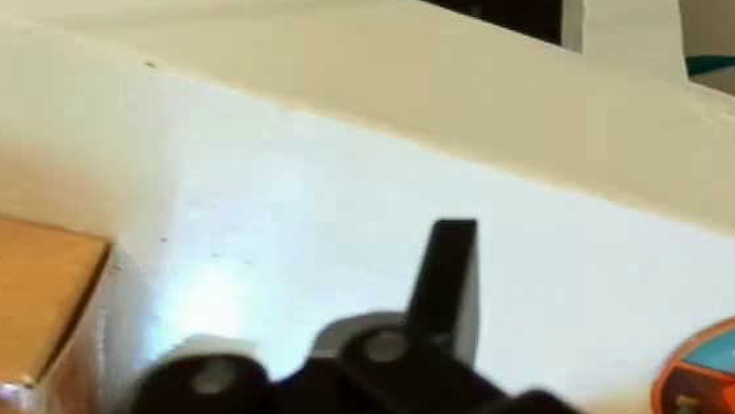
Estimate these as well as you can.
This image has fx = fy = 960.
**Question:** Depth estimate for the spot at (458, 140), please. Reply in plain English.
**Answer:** Approximately 26.6 cm.

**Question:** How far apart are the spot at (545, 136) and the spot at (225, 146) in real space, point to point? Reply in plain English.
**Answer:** roughly 9.0 cm

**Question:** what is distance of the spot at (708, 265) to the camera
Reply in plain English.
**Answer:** 28.0 cm or so.

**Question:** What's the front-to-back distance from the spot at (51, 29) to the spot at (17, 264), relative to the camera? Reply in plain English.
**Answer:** It's 3.9 cm farther away.

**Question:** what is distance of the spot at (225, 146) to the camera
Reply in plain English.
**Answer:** That's 27.3 cm.

